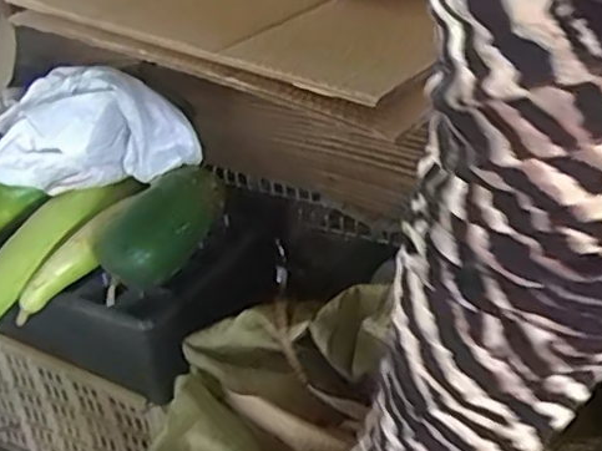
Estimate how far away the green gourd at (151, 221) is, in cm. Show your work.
Opposite edges: (216, 175), (112, 279)
Actual size ≈ 19.3 cm
Size in pixels = √((216 − 112)² + (279 − 175)²) = 147 px
Focal length ≈ 730 px
Distance from the camera = focal length × actual size / size in pixels = 730 × 19.3 / 147 = 95.8 cm
